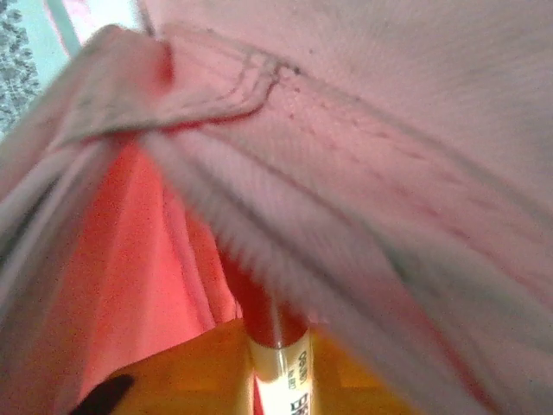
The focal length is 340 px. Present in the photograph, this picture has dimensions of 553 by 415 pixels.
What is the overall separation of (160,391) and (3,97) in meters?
0.60

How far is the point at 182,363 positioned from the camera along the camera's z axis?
70mm

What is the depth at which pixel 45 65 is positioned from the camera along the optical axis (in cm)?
47.4

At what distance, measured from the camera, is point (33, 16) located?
408mm

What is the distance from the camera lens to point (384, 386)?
0.06 meters

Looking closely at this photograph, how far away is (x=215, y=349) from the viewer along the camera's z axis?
7.5 centimetres

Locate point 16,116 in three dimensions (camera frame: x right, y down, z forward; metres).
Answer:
(-0.407, -0.149, 0.526)

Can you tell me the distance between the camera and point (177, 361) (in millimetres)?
70

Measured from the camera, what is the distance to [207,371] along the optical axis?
0.07m

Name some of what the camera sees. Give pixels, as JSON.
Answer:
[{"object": "marker", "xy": [278, 367]}]

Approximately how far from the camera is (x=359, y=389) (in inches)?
2.48

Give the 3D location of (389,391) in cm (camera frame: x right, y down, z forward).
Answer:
(2.0, 3.2, 6.0)
